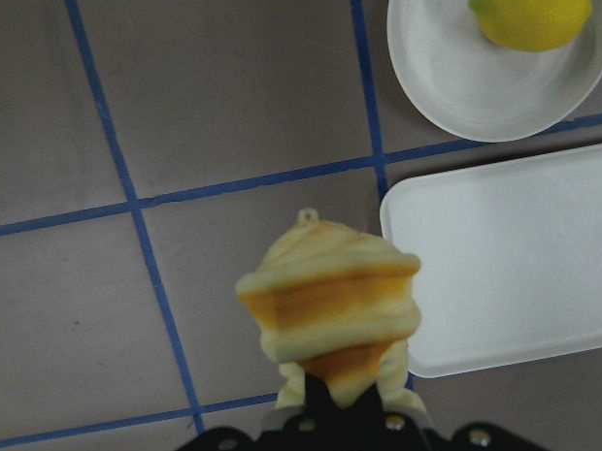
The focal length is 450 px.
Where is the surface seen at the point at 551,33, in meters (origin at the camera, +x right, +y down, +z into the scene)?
(0.196, -0.150, 0.349)

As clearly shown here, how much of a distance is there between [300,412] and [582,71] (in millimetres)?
413

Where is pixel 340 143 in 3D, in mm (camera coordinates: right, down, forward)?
(37, -78, 424)

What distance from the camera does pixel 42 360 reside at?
48.1 centimetres

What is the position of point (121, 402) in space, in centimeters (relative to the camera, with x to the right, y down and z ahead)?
(-19.8, 19.5, 50.0)

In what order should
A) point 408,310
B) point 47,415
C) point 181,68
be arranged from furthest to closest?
point 47,415 → point 181,68 → point 408,310

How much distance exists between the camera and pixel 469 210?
44.6 cm

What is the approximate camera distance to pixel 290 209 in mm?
441

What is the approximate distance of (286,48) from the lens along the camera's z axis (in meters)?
0.398

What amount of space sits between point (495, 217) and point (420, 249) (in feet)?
0.262

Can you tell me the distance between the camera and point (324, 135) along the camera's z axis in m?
0.421

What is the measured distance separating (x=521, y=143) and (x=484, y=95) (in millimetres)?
62

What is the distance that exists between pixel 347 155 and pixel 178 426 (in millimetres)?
356

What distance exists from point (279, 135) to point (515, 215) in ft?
0.809

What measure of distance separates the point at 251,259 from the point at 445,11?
289mm

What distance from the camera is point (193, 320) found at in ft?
1.554

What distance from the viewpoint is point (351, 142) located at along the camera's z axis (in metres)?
0.424

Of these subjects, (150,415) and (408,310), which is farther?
(150,415)

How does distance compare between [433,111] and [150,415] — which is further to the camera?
[150,415]

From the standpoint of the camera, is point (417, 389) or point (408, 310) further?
point (417, 389)

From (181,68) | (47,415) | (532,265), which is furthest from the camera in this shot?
(47,415)

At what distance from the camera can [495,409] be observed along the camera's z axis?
51.8 centimetres

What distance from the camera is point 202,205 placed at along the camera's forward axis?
0.438 m
